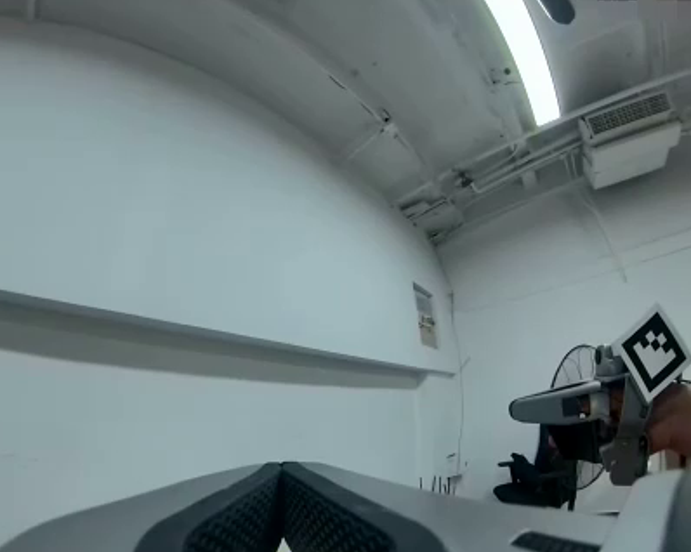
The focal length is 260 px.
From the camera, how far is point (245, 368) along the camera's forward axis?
3.492 feet

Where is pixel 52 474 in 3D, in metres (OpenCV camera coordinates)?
(-0.888, 0.581, 0.328)

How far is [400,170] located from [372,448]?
92.81 inches

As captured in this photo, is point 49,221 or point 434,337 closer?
point 49,221

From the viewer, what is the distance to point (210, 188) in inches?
43.47

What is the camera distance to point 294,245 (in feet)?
4.55

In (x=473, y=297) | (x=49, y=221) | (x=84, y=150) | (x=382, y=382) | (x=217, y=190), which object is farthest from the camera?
(x=473, y=297)

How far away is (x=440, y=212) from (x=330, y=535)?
10.645 ft

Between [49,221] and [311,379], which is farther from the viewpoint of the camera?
[311,379]

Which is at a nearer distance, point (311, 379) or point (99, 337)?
point (99, 337)

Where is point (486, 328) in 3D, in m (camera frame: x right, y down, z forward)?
(1.567, 0.516, 2.800)

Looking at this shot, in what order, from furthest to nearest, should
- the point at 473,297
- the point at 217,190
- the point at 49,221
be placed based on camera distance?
the point at 473,297 → the point at 217,190 → the point at 49,221

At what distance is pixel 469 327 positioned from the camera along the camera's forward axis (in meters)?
2.93

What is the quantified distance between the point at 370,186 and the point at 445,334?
164.2 centimetres

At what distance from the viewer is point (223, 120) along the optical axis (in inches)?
53.47

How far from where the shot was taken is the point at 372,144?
2211 millimetres

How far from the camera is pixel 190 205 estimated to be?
984mm

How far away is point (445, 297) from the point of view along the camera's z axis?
3094mm

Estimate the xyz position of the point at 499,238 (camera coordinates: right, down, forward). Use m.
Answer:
(1.788, -0.480, 3.052)

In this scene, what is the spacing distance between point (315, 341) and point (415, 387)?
56.69 inches

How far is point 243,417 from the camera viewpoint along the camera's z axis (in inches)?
37.74

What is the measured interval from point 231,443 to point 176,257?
0.80m

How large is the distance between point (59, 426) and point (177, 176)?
42.88 inches
